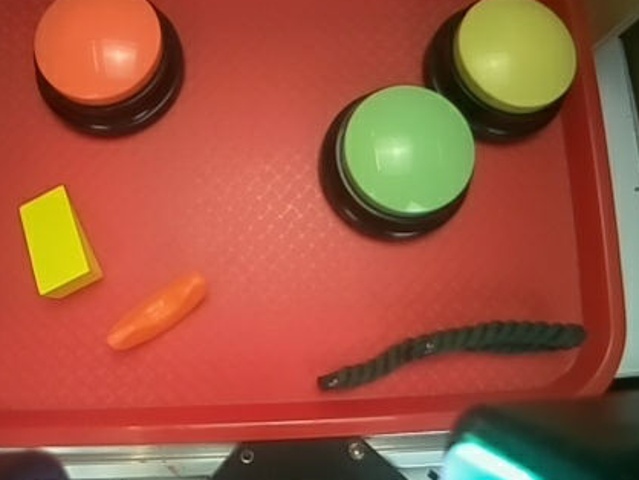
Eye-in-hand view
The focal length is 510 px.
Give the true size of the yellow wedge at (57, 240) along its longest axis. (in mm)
That's around 60 mm.

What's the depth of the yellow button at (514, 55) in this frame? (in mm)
About 272 mm.

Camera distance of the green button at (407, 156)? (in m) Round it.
That's 0.26 m.

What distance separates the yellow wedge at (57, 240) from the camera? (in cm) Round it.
It's about 28 cm away.

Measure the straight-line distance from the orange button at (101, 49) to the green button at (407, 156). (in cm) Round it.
They're about 17 cm apart.

